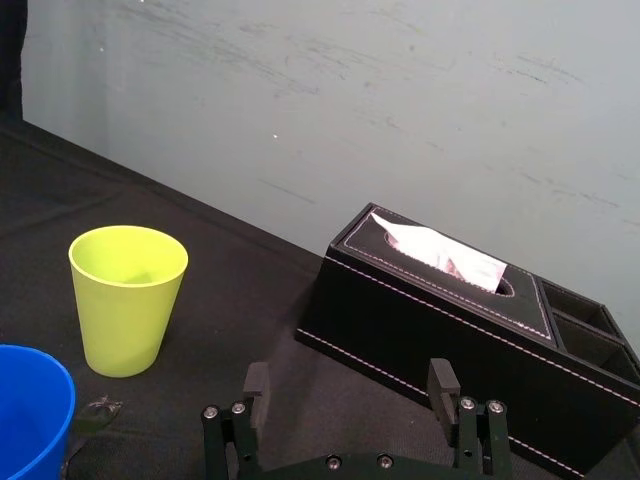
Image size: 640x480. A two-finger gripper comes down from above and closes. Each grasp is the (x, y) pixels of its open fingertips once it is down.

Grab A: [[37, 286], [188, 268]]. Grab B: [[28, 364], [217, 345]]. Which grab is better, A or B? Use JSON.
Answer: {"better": "A", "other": "misses"}

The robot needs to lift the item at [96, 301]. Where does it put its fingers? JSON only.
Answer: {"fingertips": [[47, 287], [198, 292]]}

